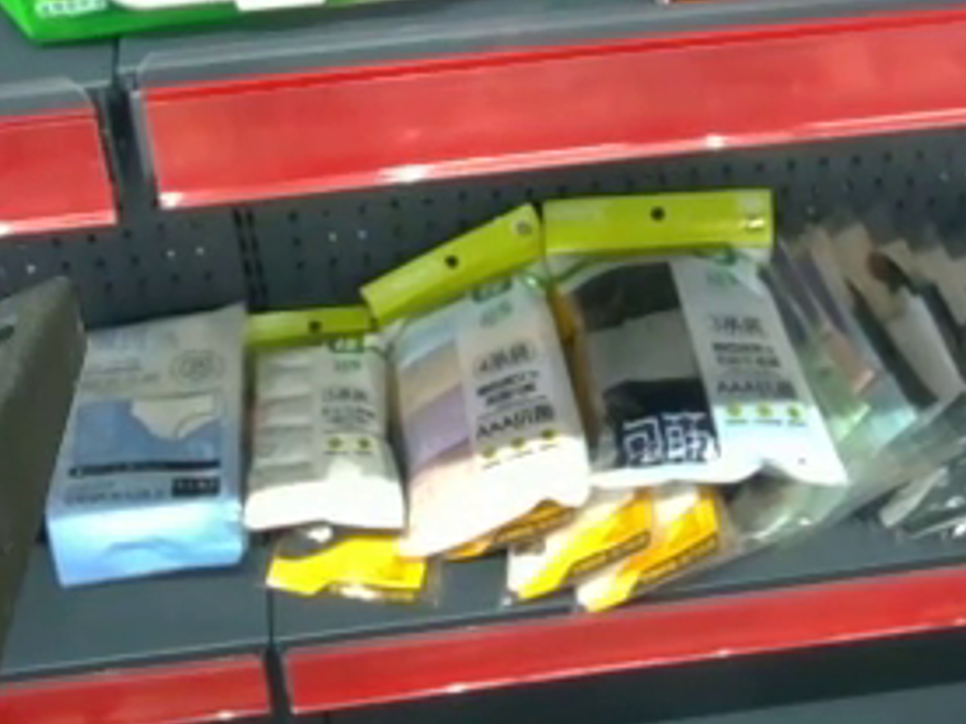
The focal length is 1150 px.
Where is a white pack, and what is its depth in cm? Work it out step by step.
Pixel: (320, 459)
Edges: (253, 419), (386, 419)
Apparent size = 386 - 253 = 133 px
Real size ≈ 8.5 cm
Distance = focal length × real size / apparent size = 1150 × 8.5 / 133 = 73.5 cm
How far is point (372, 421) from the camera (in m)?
0.743
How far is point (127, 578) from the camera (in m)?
0.714
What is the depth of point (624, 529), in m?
0.660
